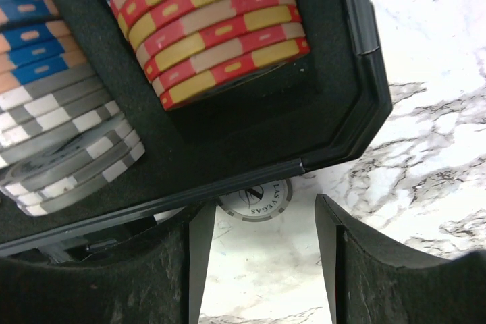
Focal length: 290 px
**depth from camera for the grey round poker chip at pixel (73, 196)
(A) 150 millimetres
(B) 35 millimetres
(C) 73 millimetres**
C

**Compute the lateral displacement of the grey round poker chip at pixel (73, 196) from the center of the fingertips.
(A) right 46 millimetres
(B) left 46 millimetres**
B

